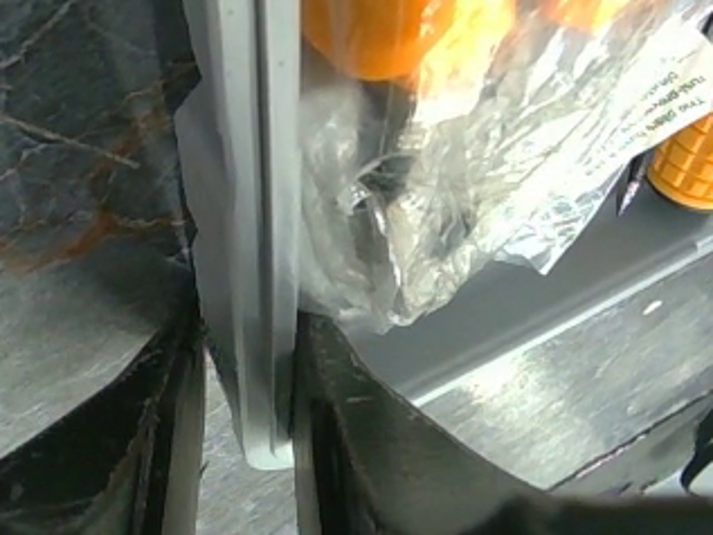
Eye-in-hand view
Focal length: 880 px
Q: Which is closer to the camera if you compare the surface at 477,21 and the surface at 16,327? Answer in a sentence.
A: Of the surface at 477,21 and the surface at 16,327, the lower depth value goes to the surface at 477,21.
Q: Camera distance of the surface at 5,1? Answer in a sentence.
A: In this image, the depth of the surface at 5,1 is roughly 3.3 inches.
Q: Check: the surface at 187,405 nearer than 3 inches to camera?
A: no
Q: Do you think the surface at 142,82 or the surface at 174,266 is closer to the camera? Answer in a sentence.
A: The nearer to the camera, of the surface at 142,82 and the surface at 174,266, is the surface at 142,82.
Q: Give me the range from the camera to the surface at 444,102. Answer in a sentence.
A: Looking through the camera, the surface at 444,102 is about 3.9 inches away.
